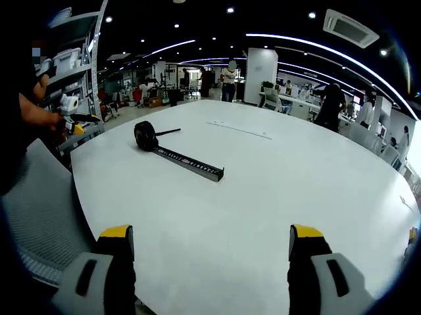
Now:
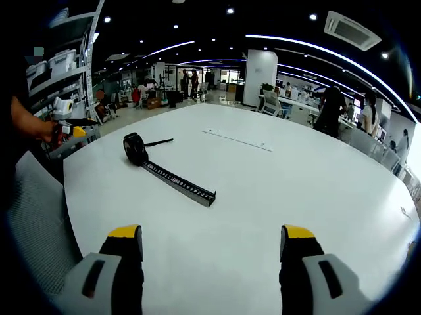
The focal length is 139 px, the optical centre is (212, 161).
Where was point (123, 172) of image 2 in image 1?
[133, 158]
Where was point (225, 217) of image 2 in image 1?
[234, 191]
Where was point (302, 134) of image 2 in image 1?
[303, 128]
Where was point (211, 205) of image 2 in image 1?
[220, 180]
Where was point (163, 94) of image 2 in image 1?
[164, 92]
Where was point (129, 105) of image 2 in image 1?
[131, 104]
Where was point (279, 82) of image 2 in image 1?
[279, 80]
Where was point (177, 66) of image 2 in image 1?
[178, 65]
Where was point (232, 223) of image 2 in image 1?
[241, 196]
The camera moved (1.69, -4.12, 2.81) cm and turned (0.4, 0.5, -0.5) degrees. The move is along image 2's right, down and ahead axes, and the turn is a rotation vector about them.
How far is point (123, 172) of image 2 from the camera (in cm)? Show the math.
In image 1: (133, 158)
Lens distortion: too large to triangulate
Depth by eye ≈ 33.2 cm
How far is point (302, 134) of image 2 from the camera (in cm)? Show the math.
In image 1: (303, 128)
Lens distortion: too large to triangulate
Depth by eye ≈ 66.8 cm
